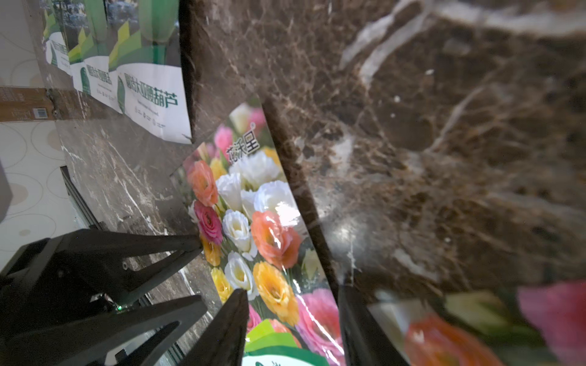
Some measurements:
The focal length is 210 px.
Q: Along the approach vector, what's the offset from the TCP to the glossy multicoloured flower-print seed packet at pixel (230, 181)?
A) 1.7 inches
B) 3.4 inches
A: A) 1.7 inches
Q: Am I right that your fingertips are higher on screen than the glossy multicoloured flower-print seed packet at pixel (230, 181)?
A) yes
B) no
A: B) no
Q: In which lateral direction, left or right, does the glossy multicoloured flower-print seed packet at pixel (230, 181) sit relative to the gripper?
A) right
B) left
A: B) left
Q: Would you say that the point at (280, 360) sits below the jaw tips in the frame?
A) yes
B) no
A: A) yes
